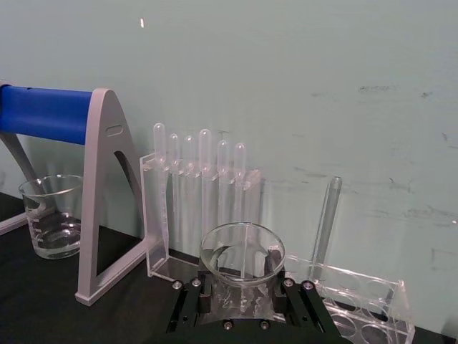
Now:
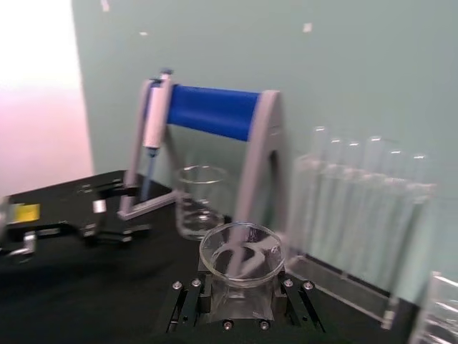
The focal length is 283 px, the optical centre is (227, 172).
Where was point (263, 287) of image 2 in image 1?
on the gripper
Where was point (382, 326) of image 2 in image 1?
hidden
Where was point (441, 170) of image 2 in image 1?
[269, 157]
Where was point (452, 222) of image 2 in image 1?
[284, 202]
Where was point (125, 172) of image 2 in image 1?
out of view
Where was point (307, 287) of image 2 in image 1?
on the gripper
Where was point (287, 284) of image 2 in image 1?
on the gripper
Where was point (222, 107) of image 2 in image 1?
[57, 109]
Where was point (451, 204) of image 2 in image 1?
[281, 186]
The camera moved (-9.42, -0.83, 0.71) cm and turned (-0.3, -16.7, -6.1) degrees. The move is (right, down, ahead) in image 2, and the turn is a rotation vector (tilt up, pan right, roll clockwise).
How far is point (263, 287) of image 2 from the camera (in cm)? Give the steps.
Same point in image 1: it moves with the camera, so can't triangulate
Depth: about 14.0 cm
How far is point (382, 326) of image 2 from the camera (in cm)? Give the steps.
Same point in image 1: hidden, so can't triangulate
Depth: about 35.0 cm
